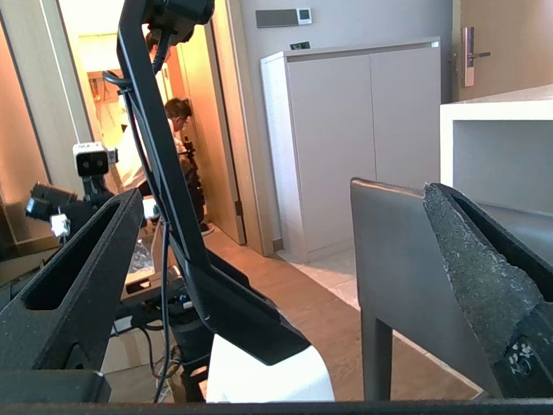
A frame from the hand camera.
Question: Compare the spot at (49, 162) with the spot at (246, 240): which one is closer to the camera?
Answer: the spot at (49, 162)

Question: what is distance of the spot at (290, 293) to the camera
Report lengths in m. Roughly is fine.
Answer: 1.9 m

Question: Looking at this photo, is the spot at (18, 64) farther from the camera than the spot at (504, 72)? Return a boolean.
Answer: false

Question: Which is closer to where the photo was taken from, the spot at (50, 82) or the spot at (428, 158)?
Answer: the spot at (50, 82)

